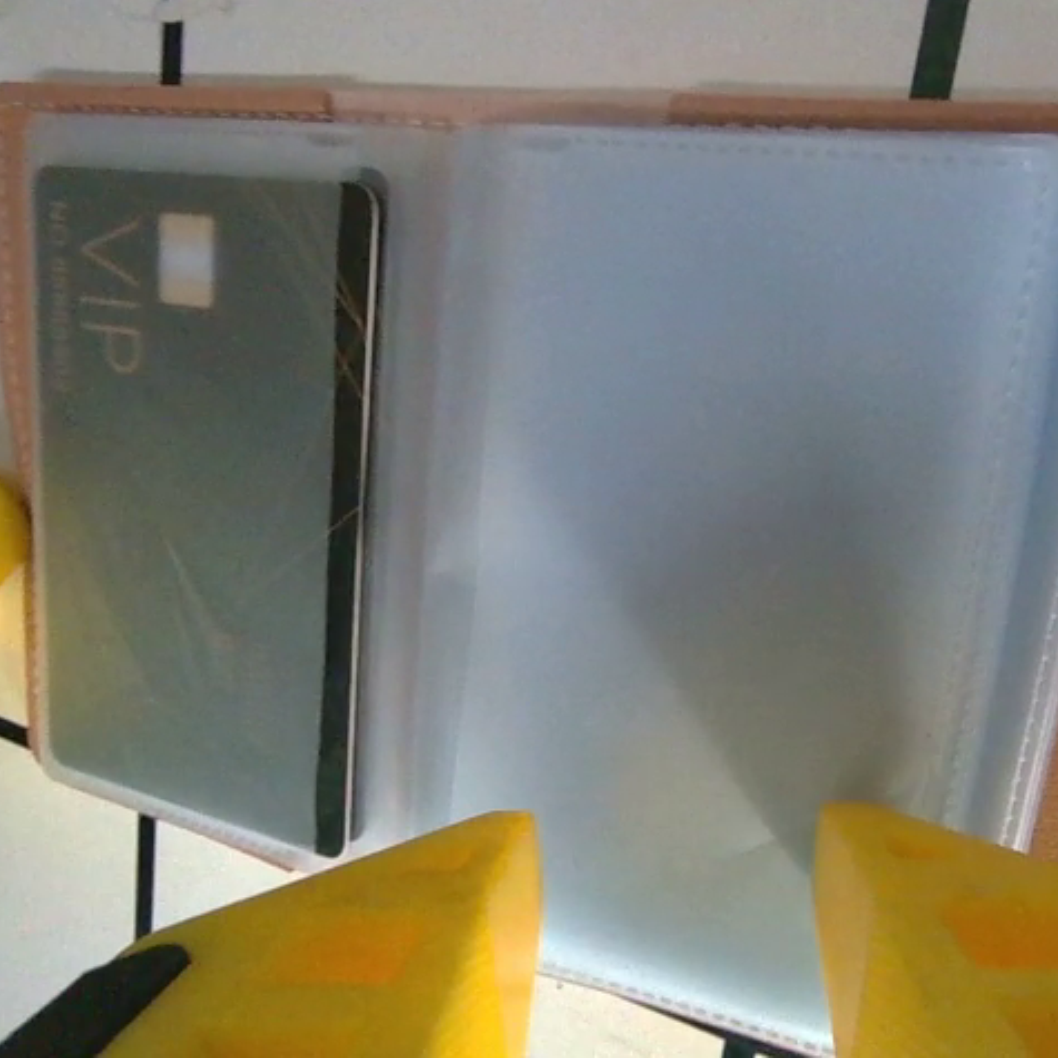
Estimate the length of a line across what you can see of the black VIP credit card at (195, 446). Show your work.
Actual size ≈ 8.5 cm
Opposite edges: (178, 804), (208, 177)
Apparent size = √((208 - 178)² + (804 - 177)²) = 628 px
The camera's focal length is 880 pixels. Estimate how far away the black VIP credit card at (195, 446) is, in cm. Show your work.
Depth = focal length × actual size / apparent size = 880 × 8.5 / 628 = 11.9 cm
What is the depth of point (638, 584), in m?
0.094
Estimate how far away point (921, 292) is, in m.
0.080
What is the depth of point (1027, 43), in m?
0.082
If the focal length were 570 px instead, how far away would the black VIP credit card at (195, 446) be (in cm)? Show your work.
Depth = focal length × actual size / apparent size = 570 × 8.5 / 628 = 7.7 cm
